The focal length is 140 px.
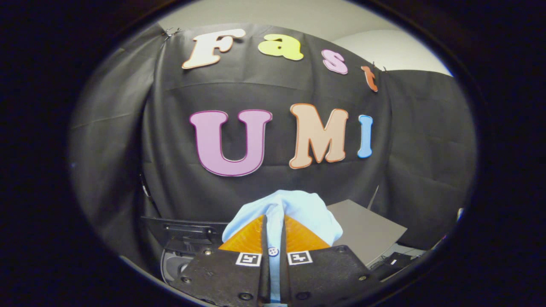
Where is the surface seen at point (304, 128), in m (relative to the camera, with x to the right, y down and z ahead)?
(0.110, -0.140, 0.530)

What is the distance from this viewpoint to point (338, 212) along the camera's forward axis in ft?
1.26

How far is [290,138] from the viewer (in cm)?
53.0

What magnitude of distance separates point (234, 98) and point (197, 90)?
153 mm

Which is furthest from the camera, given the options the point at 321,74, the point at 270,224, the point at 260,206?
the point at 321,74

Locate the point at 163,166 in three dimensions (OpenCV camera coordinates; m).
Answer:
(-0.450, 0.032, 0.422)

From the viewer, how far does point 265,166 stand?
1.748ft

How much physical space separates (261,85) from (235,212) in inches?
23.55

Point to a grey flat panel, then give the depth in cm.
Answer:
[367, 228], 28.5 cm

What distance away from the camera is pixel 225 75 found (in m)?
0.40

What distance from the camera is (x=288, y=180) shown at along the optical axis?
22.70 inches

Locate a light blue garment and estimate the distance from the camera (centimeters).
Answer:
(294, 209), 14.0 centimeters

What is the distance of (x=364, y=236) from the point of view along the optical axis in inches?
10.10

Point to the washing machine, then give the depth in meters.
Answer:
(187, 238), 0.286 meters

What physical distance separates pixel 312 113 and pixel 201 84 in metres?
0.45

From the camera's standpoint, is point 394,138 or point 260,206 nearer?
point 260,206

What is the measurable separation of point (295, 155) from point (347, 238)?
394 millimetres

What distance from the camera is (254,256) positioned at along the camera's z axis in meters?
0.06

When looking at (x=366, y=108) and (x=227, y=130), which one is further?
(x=366, y=108)

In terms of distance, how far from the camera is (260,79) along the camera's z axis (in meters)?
0.44
